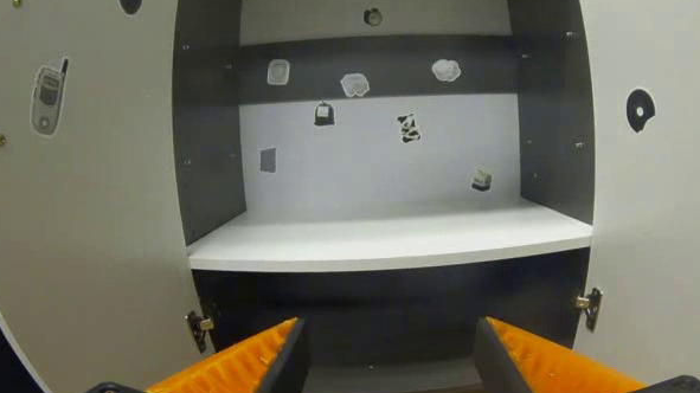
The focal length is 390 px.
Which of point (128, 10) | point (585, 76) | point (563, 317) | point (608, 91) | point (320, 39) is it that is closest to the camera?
point (128, 10)

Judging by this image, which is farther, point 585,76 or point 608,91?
point 585,76

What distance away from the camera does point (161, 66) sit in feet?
1.107

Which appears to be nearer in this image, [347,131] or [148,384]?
[148,384]

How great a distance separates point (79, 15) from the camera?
19.8 centimetres

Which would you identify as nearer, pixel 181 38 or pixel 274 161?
pixel 181 38

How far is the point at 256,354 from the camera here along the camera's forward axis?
0.401 feet

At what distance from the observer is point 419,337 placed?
1.683 ft

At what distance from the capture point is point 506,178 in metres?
0.641

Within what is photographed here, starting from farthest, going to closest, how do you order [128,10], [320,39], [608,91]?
[320,39] → [608,91] → [128,10]

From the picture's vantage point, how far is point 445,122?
0.623 meters

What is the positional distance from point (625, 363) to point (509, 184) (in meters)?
0.435

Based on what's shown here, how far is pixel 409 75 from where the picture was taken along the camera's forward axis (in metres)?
0.608

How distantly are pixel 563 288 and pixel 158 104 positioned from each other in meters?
0.540

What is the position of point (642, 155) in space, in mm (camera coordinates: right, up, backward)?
(263, 35, -266)

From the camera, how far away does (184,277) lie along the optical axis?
0.376m

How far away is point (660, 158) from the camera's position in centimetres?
24.0

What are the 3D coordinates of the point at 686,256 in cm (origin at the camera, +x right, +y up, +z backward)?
(26.3, -6.4, -21.0)

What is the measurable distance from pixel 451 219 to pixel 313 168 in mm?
257

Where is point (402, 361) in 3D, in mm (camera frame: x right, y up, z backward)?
(64, -252, -459)

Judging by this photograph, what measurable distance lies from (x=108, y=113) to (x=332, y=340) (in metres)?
0.443

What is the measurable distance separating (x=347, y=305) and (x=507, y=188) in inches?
14.53

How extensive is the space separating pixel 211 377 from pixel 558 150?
518 mm
